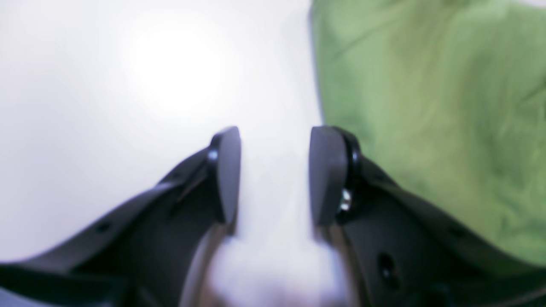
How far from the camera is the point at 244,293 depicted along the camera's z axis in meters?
0.112

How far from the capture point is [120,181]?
107 millimetres

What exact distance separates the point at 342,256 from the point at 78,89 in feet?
0.510

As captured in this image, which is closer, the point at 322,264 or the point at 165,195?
the point at 165,195

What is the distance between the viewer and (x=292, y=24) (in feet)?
0.451

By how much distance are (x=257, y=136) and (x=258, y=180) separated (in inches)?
0.93

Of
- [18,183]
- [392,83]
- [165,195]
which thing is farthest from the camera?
[392,83]

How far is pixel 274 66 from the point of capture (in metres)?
0.132

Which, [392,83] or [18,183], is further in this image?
[392,83]

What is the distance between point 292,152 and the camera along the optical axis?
12.7cm

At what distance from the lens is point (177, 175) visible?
0.263 feet

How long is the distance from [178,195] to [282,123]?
0.071 meters

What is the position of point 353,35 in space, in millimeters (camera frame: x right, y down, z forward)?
(44, -70, 134)

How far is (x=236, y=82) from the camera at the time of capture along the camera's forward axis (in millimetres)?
126

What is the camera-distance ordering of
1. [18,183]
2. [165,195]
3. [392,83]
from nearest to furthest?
[165,195] → [18,183] → [392,83]

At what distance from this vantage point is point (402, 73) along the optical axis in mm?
138

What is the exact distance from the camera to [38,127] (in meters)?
0.104

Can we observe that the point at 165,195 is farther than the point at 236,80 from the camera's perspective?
No

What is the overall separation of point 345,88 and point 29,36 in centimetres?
16.1

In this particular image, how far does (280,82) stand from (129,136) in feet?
0.270

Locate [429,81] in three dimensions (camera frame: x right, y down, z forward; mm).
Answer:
(94, -46, 143)

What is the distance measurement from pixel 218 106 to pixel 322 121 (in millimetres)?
58

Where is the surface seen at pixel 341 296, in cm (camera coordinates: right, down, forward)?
(3.3, 7.3, 12.0)
